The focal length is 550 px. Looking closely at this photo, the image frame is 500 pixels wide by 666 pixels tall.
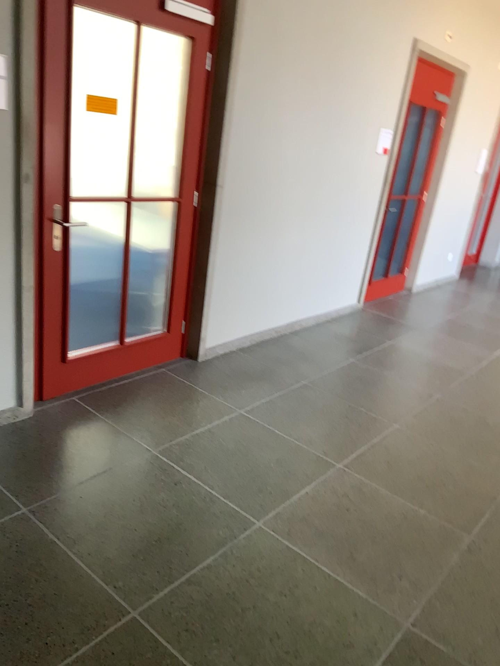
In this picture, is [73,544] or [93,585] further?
[73,544]

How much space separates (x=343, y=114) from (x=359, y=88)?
233 millimetres

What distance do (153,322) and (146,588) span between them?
6.13ft

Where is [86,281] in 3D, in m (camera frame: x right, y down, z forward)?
(-0.89, -0.24, 3.00)

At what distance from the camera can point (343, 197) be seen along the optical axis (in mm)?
4738

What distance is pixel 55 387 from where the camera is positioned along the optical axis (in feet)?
10.0

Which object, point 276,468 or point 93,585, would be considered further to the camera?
point 276,468

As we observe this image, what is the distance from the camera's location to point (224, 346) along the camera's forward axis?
4.09 metres

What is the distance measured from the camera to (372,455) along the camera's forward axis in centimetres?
301

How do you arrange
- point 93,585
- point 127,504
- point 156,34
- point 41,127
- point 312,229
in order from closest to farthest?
1. point 93,585
2. point 127,504
3. point 41,127
4. point 156,34
5. point 312,229

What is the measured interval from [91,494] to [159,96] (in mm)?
2134

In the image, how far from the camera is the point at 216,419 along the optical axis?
3139mm

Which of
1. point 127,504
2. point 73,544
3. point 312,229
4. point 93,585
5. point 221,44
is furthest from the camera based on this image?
point 312,229

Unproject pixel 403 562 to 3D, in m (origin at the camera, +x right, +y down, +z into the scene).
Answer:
(0.63, 0.96, 2.25)

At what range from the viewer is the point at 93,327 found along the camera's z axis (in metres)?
3.15

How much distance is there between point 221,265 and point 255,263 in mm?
367

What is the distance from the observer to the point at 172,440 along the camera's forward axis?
2.88m

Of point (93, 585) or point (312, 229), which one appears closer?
point (93, 585)

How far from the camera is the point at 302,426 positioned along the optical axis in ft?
10.5

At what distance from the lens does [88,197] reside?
2.84m

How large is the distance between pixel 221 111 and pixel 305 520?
239 cm

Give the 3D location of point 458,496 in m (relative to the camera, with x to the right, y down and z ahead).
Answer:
(1.04, 0.85, 2.75)

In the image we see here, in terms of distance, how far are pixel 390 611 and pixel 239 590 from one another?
0.55 meters
